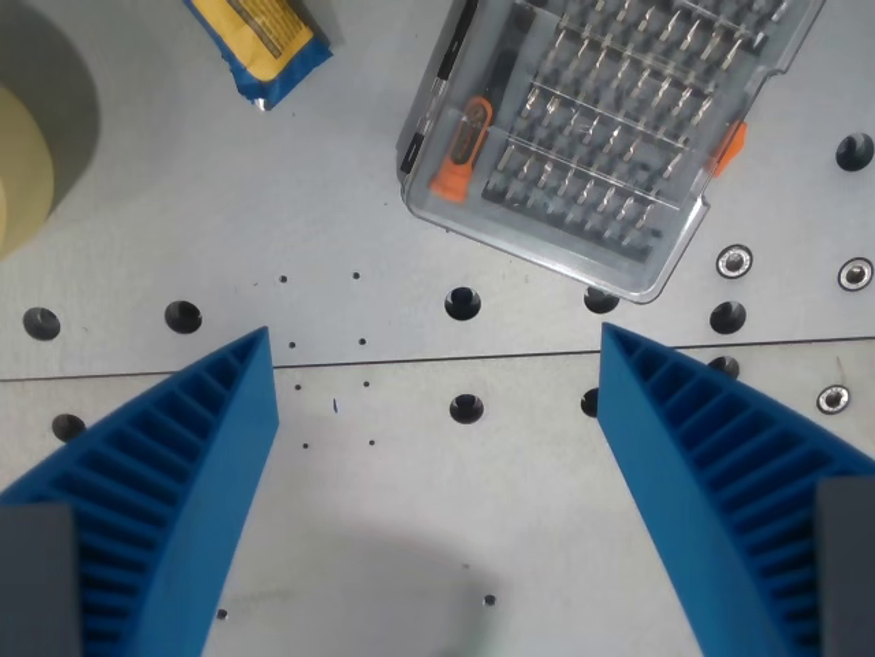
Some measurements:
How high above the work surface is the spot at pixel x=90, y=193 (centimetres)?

About 0.0 centimetres.

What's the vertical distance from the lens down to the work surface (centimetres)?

About 38.3 centimetres.

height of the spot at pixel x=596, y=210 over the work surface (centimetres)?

About 1.6 centimetres.

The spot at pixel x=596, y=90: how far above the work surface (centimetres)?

About 1.7 centimetres.

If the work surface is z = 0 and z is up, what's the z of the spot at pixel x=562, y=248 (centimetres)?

About 1.6 centimetres.

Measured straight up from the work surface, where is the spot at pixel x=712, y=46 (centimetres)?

About 1.6 centimetres.

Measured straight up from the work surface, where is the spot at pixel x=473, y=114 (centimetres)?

About 1.6 centimetres.

